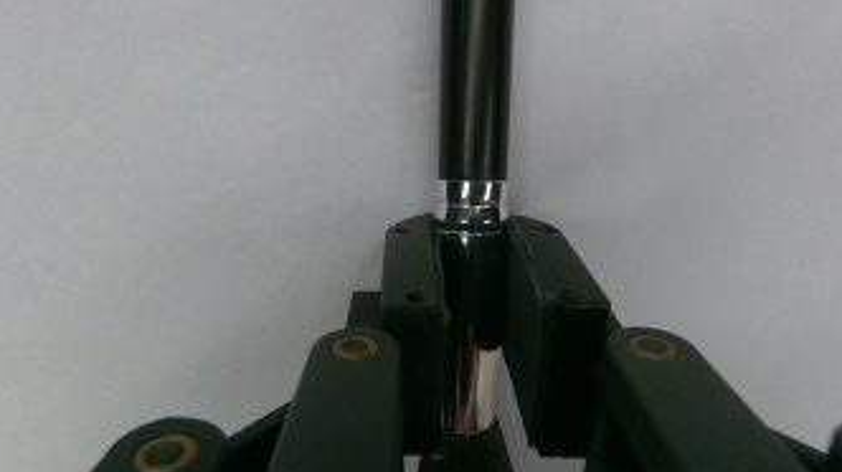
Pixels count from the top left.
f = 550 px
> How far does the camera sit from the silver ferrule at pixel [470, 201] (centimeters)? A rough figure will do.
9cm
